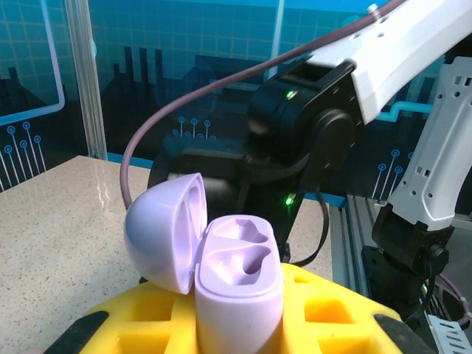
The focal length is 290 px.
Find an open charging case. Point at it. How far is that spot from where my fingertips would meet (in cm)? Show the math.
Where the fingertips would meet: pixel (239, 282), depth ≈ 9.3 cm
Open charging case: pixel (240, 258), depth ≈ 7.2 cm
Ahead = object depth - fingertip depth = 7.2 - 9.3 = -2.1 cm
Right of the fingertips ≈ 0.0 cm
Down from the fingertips ≈ -1.4 cm
Distance = √(ahead² + right² + down²) = √((-2.1)² + 0.0² + (-1.4)²) = 2.5 cm
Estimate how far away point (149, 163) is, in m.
0.851
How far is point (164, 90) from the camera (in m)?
0.753
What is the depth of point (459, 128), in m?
0.308
